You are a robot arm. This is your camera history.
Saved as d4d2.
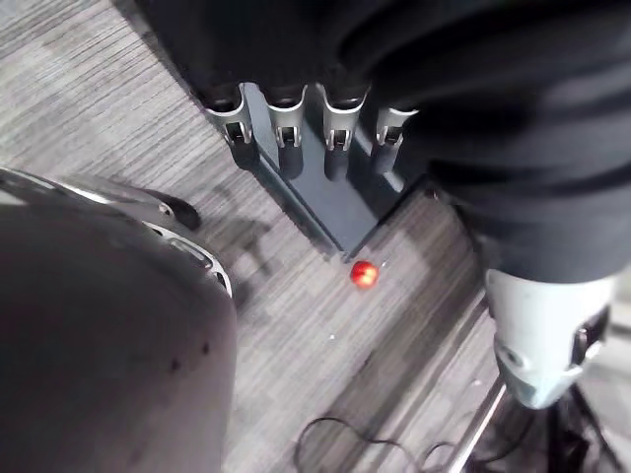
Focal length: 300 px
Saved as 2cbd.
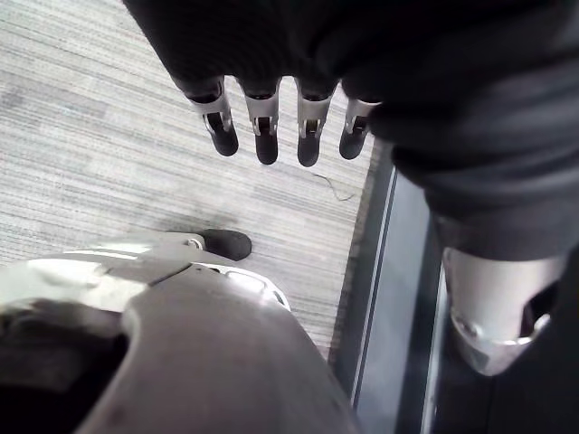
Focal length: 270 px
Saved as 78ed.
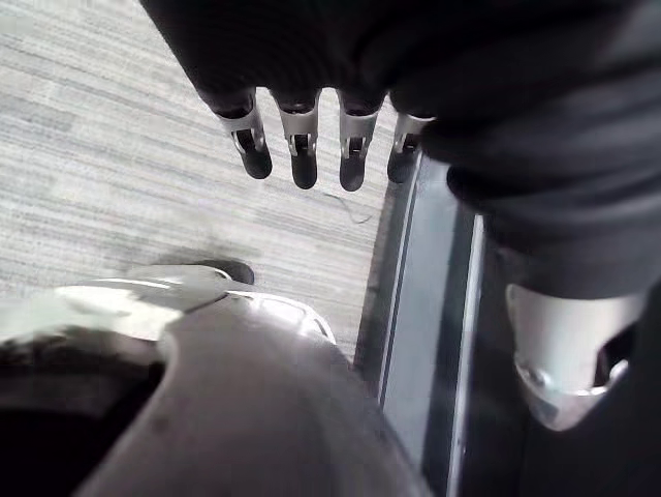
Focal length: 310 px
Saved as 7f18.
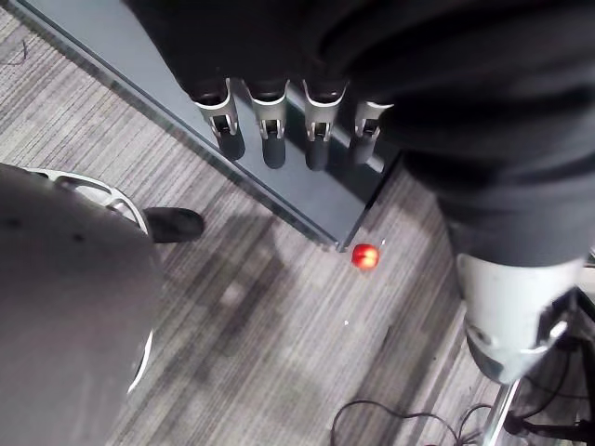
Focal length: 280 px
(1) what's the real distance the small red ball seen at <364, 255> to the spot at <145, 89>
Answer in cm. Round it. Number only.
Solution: 49
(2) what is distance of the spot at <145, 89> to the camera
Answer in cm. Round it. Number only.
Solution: 40
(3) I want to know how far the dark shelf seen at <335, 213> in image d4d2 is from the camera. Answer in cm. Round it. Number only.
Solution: 52
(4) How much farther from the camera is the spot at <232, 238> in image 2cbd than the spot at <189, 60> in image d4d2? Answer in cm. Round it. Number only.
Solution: 49
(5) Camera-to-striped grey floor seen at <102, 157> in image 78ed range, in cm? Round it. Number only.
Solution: 51
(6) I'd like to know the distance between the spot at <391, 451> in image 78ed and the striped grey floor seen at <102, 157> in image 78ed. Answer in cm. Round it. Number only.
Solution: 61
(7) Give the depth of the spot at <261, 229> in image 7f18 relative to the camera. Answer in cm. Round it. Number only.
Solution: 60
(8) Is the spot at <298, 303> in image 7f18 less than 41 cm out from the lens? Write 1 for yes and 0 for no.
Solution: 0
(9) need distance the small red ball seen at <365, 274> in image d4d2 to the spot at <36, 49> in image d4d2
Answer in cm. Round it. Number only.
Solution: 67
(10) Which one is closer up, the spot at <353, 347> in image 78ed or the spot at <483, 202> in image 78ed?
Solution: spot at <483, 202> in image 78ed
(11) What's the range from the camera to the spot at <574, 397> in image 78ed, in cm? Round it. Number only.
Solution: 8
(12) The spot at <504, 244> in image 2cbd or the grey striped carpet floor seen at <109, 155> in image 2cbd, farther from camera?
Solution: grey striped carpet floor seen at <109, 155> in image 2cbd
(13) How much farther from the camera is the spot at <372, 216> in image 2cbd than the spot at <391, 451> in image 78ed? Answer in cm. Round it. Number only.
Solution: 48
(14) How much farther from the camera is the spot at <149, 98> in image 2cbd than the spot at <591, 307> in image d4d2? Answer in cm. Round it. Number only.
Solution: 45
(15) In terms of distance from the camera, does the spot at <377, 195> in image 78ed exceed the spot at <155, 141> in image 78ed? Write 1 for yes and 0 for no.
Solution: 1
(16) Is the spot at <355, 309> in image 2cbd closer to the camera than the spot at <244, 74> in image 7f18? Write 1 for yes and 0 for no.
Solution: 0
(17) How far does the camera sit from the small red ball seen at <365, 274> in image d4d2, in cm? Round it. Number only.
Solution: 66
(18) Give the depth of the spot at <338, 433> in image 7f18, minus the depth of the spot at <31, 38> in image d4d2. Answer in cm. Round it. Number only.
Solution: 20
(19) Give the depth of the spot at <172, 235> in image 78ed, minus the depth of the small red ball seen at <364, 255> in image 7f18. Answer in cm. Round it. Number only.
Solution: -9
